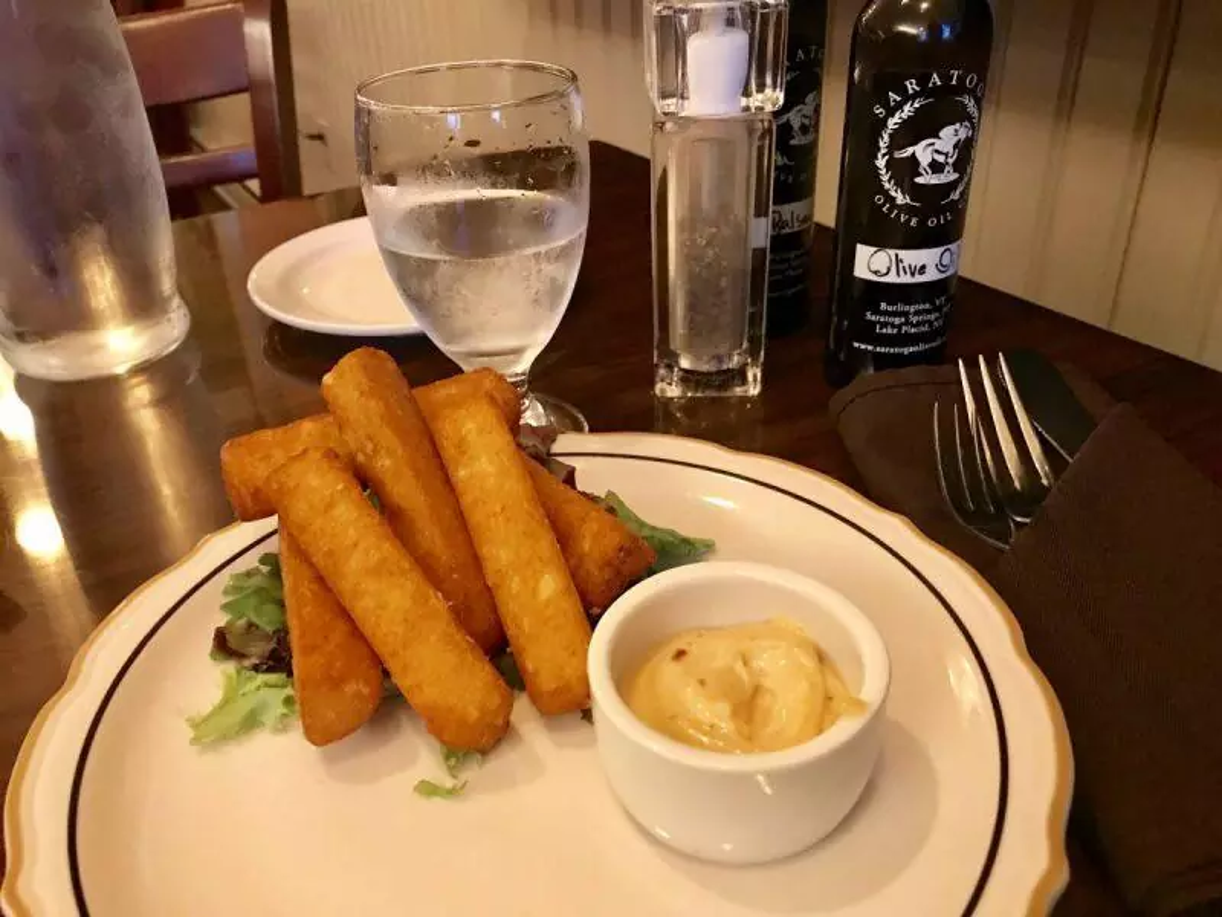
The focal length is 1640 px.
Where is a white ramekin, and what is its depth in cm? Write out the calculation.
Location: (717, 780)
Edge pixels: (695, 566), (772, 859)
Size in the image = √((772 - 695)² + (859 - 566)²) = 303 px
Physical size ≈ 7.6 cm
Distance from the camera = focal length × physical size / size in the image = 1640 × 7.6 / 303 = 41.1 cm
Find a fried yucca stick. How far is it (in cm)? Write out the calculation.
Location: (517, 552)
Edge pixels: (459, 399), (575, 708)
Size in the image = √((575 - 459)² + (708 - 399)²) = 330 px
Physical size ≈ 9.3 cm
Distance from the camera = focal length × physical size / size in the image = 1640 × 9.3 / 330 = 46.2 cm
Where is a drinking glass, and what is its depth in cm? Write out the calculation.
Location: (481, 208)
Edge pixels: (448, 64), (527, 422)
Size in the image = √((527 - 448)² + (422 - 64)²) = 367 px
Physical size ≈ 12.3 cm
Distance from the camera = focal length × physical size / size in the image = 1640 × 12.3 / 367 = 55.0 cm
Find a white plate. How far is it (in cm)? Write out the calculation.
Location: (330, 283)
Edge pixels: (254, 266), (419, 326)
Size in the image = √((419 - 254)² + (326 - 266)²) = 176 px
Physical size ≈ 7.8 cm
Distance from the camera = focal length × physical size / size in the image = 1640 × 7.8 / 176 = 72.7 cm
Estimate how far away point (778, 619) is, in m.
0.45
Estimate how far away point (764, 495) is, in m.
0.53
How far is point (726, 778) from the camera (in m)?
0.40
